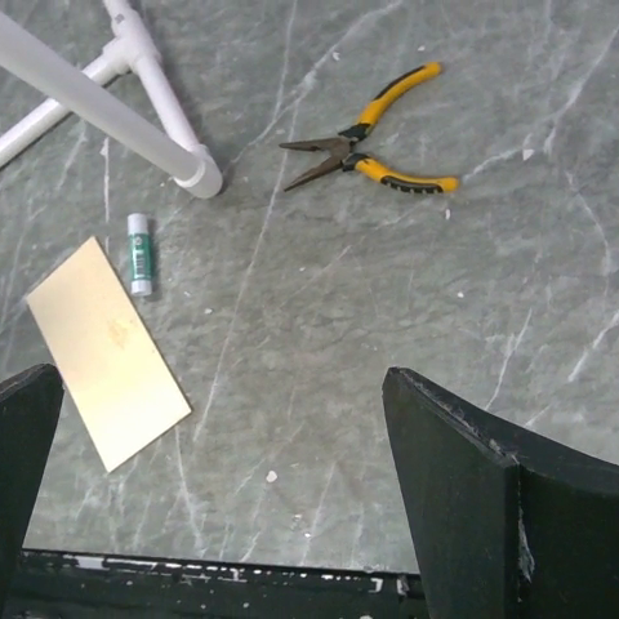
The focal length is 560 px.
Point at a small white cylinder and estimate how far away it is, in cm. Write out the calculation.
Pixel: (136, 219)
Edges: (139, 213), (142, 295)
Span in pixels = sqrt((142 - 139)^2 + (295 - 213)^2) = 82 px
True span: about 8.4 cm
Distance from the camera = focal length * true span / span in pixels = 560 * 8.4 / 82 = 57.4 cm
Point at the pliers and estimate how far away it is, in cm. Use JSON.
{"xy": [344, 160], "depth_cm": 48.8}
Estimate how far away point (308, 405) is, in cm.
47.9
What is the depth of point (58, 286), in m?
0.608
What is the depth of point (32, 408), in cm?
13.2
